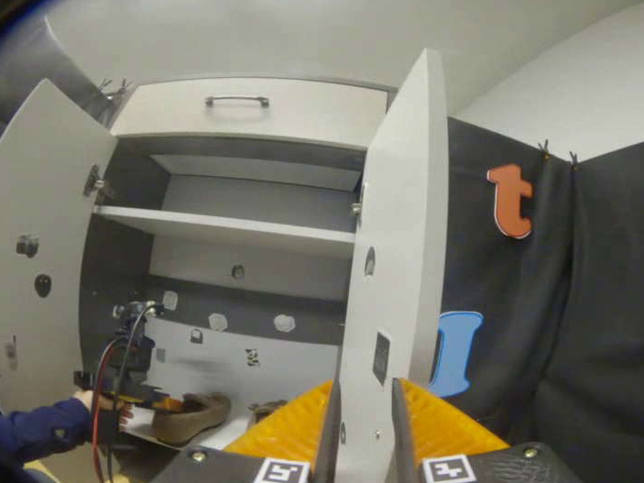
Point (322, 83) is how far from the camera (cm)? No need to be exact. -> 46
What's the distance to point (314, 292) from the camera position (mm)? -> 679
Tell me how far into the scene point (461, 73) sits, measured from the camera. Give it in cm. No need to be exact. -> 156
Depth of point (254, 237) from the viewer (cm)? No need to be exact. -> 53
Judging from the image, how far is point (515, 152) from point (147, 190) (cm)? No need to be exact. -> 110
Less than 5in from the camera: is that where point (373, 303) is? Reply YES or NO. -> NO
